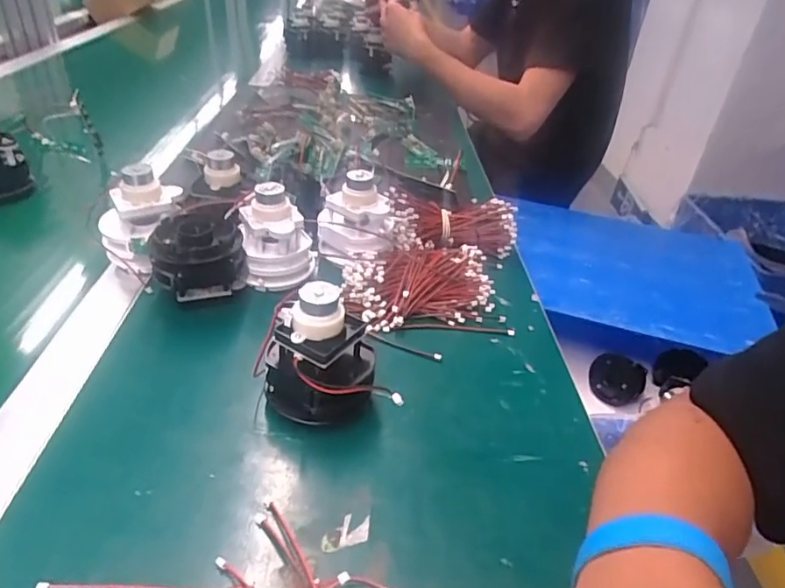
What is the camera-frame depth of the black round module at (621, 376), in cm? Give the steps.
Edge pixels: (588, 380), (646, 380)
True size across the view ≈ 8.4 cm
Size in the image = 646 - 588 = 58 px
Focal length ≈ 540 px
Depth = focal length × true size / size in the image = 540 × 8.4 / 58 = 78.2 cm
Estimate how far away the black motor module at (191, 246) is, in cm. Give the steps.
Edge pixels: (148, 252), (245, 253)
True size across the view ≈ 8.1 cm
Size in the image = √((245 - 148)² + (253 - 252)²) = 97 px
Depth = focal length × true size / size in the image = 540 × 8.1 / 97 = 45.1 cm
